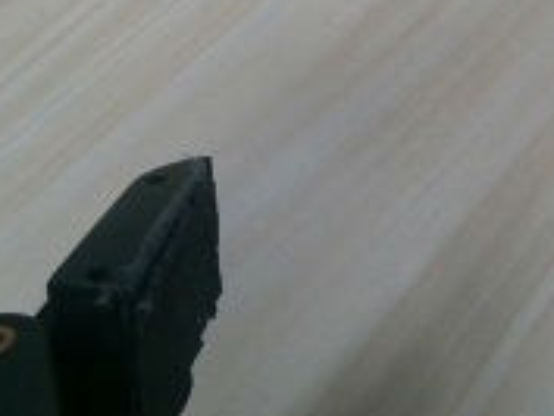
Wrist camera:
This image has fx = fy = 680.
the point at (x=521, y=157) z distance from camera: 6.4in
closer: the point at (x=186, y=254) or the point at (x=474, y=151): the point at (x=186, y=254)
the point at (x=101, y=370)-to-point at (x=342, y=164) depth gap: 3.7in
